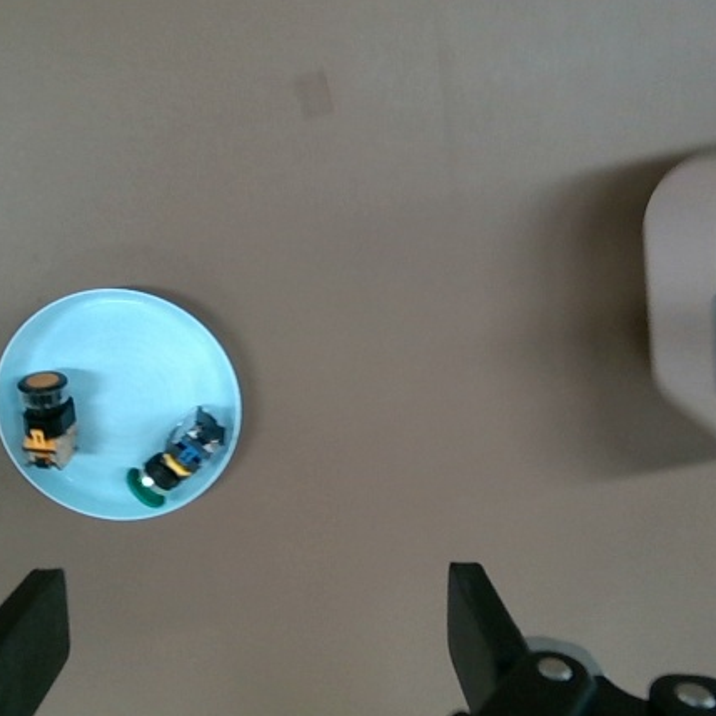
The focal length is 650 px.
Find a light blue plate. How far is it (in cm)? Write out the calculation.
Pixel: (142, 363)
Edge pixels: (117, 289), (117, 519)
Size in the image = 519 - 289 = 230 px
Real size ≈ 18.4 cm
Depth = focal length · real size / size in the image = 650 · 18.4 / 230 = 52.0 cm
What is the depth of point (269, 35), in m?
0.452
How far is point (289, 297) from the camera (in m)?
0.495
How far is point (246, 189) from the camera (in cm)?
47.5
